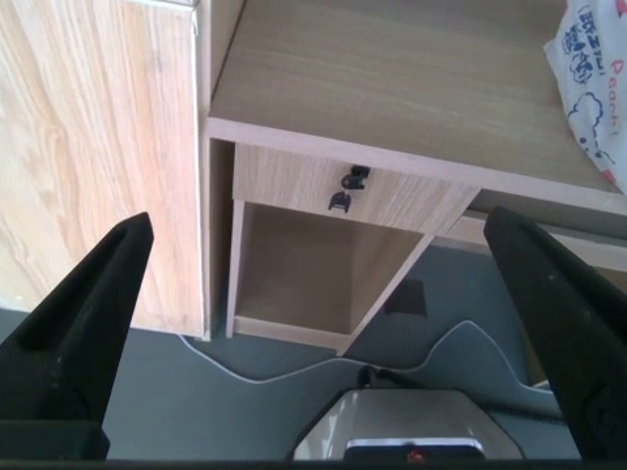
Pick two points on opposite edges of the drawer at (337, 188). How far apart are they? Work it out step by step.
Real span ≈ 28.5 cm
Edge pixels: (236, 170), (462, 212)
Span in pixels = √((462 - 236)² + (212 - 170)²) = 230 px
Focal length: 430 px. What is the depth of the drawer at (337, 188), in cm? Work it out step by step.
Depth = focal length × real span / span in pixels = 430 × 28.5 / 230 = 53.3 cm
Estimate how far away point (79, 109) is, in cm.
45.5
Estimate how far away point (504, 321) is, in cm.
113.3
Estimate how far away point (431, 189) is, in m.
0.510
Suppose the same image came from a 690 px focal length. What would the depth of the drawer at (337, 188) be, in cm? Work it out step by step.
Depth = focal length × real span / span in pixels = 690 × 28.5 / 230 = 85.5 cm
